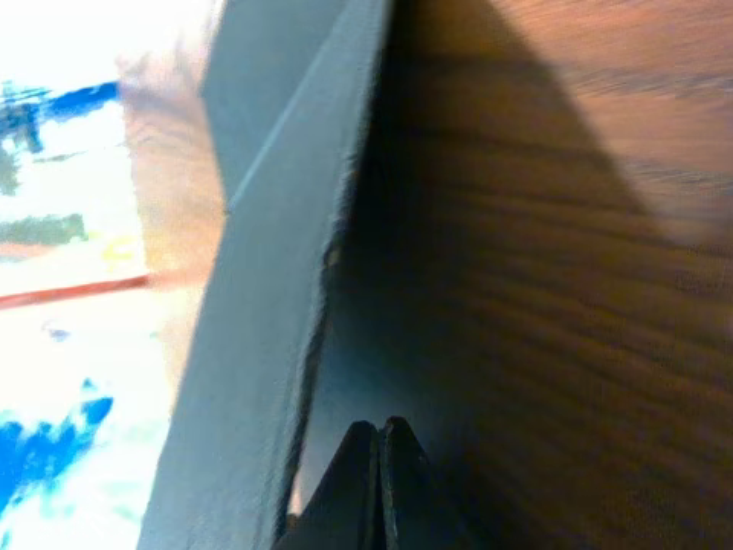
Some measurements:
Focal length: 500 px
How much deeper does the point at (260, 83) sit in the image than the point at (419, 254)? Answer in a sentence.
In this image, the point at (260, 83) is behind the point at (419, 254) by roughly 3.2 inches.
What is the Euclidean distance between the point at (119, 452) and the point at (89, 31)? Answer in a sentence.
In the real scene, the point at (119, 452) and the point at (89, 31) are separated by 28.3 inches, point to point.
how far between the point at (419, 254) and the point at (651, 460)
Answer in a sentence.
The vector from the point at (419, 254) to the point at (651, 460) has a length of 2.6 inches.
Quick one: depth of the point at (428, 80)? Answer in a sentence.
From the viewpoint of this photo, the point at (428, 80) is 4.3 inches away.
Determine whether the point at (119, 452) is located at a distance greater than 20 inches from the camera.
Yes
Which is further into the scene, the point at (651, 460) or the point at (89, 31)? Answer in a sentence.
Of the pair the point at (651, 460) and the point at (89, 31), the one farther out is the point at (89, 31).
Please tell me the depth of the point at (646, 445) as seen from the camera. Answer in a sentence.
The point at (646, 445) is at a depth of 3.1 inches.
